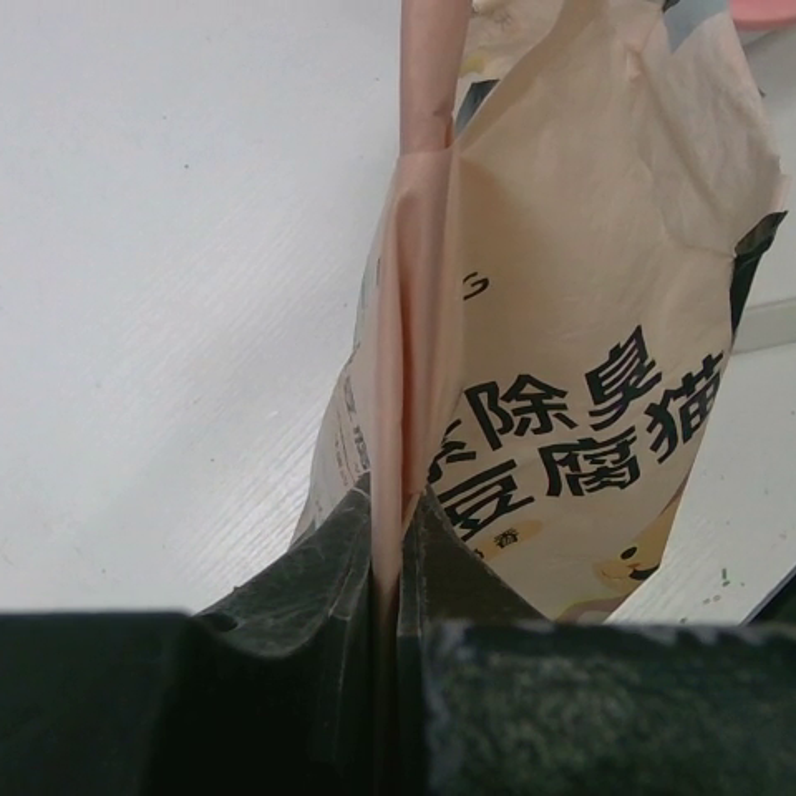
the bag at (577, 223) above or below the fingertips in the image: Above.
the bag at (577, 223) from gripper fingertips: 64 mm.
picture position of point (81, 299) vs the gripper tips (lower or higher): Higher.
